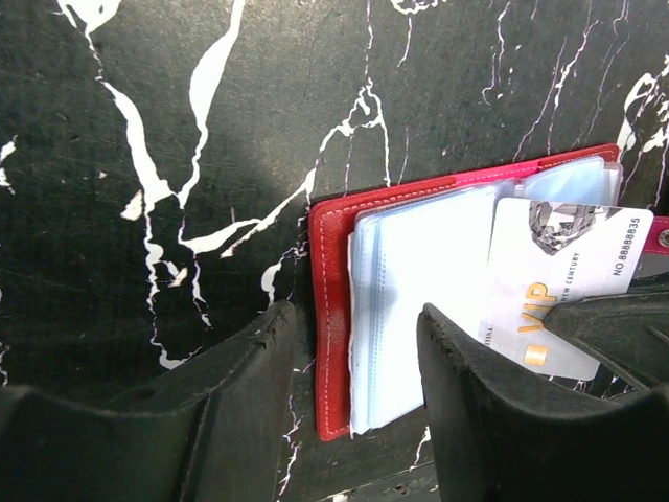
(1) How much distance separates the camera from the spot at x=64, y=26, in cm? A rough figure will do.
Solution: 9
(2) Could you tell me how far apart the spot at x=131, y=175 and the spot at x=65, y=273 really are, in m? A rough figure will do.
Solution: 0.03
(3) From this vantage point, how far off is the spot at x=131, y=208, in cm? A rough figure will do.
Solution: 11
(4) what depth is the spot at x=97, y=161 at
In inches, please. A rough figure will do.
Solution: 4
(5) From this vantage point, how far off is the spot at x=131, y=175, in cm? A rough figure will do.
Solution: 11
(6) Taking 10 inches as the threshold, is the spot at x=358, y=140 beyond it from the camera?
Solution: No.
